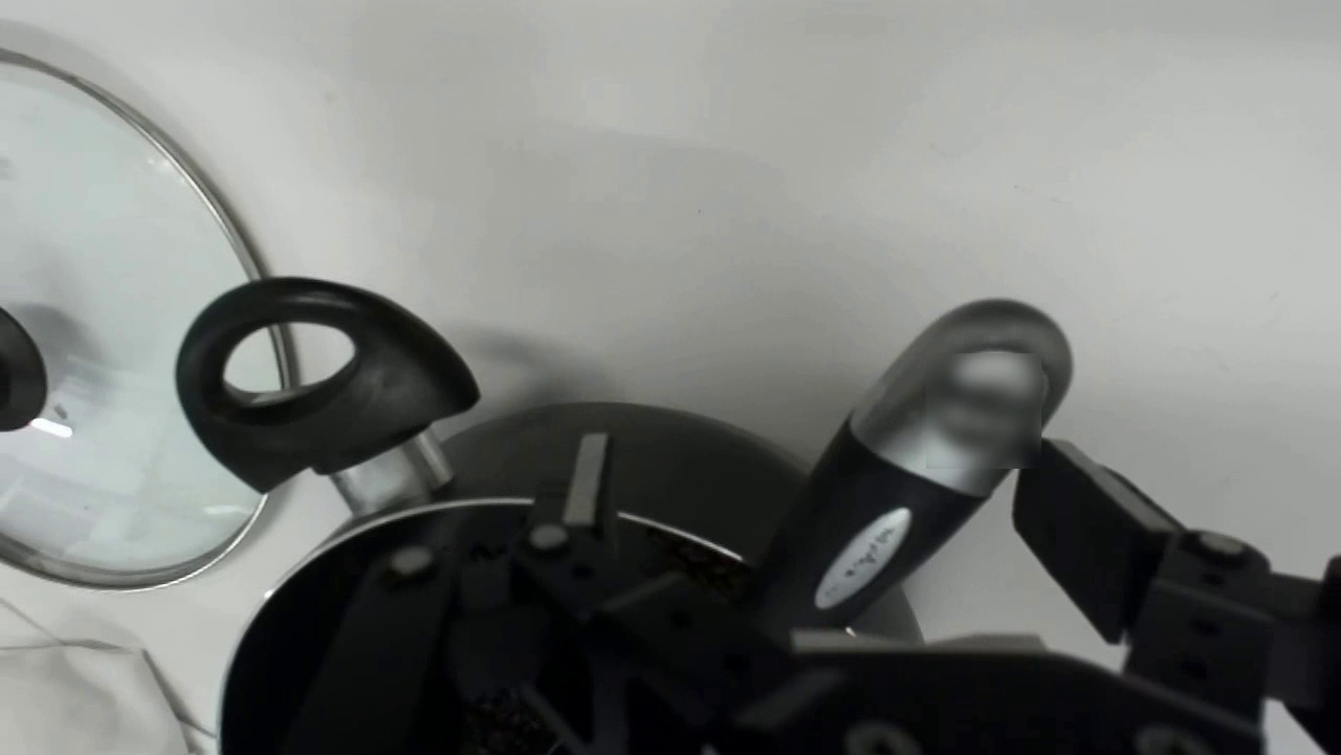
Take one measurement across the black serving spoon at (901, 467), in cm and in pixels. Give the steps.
Real size ~ 3.1 cm
Opposite edges: (851, 412), (958, 529)
Size in the image = sqrt((958 - 851)**2 + (529 - 412)**2) = 159 px
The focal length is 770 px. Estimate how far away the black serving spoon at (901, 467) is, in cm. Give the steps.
Distance = focal length * real size / size in the image = 770 * 3.1 / 159 = 15.0 cm
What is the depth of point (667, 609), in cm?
9.3
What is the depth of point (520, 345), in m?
0.319
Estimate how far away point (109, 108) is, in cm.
30.9
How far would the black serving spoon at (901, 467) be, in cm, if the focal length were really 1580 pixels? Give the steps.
Distance = focal length * real size / size in the image = 1580 * 3.1 / 159 = 30.8 cm
